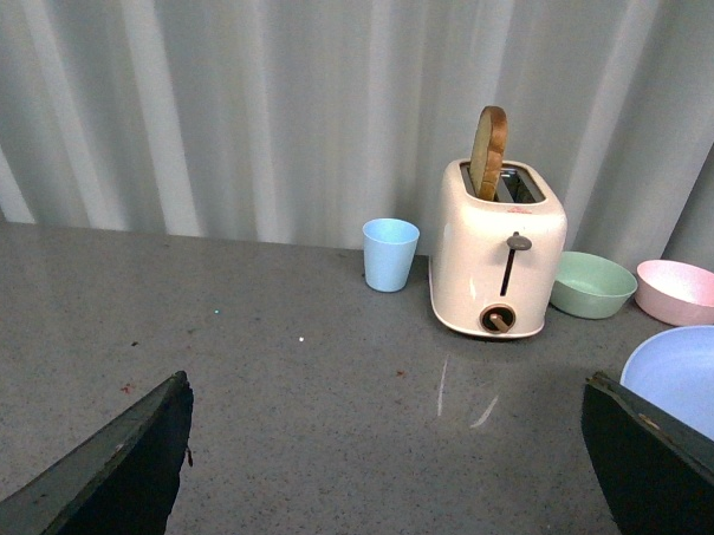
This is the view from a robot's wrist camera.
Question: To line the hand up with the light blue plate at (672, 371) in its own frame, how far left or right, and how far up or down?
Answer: 267mm right, 185mm down

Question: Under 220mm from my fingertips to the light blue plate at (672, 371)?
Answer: nope

